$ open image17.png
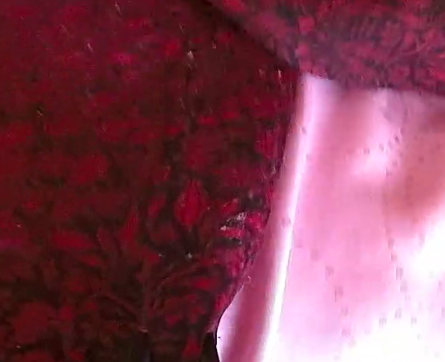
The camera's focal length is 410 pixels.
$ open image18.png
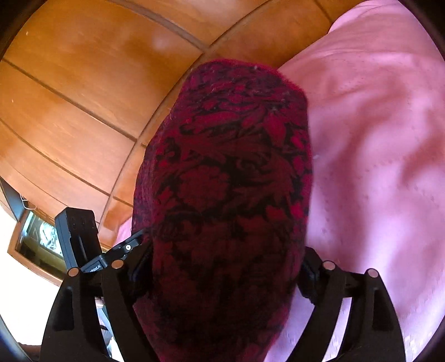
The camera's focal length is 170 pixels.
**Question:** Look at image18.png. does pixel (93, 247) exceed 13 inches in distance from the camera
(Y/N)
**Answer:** N

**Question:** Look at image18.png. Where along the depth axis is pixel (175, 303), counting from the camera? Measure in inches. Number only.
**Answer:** 2.6

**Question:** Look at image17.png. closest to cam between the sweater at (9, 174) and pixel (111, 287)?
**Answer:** pixel (111, 287)

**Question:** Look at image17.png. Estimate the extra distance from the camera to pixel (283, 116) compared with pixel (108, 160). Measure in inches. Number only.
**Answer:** 1.1

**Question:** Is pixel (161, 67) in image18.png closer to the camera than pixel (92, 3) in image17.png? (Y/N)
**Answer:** N

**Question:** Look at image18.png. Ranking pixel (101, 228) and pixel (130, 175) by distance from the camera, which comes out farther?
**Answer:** pixel (101, 228)

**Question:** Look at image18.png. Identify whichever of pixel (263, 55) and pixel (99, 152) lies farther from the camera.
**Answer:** pixel (99, 152)

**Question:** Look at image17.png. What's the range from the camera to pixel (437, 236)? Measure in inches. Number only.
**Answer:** 6.6

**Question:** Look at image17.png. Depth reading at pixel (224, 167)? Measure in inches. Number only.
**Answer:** 6.6

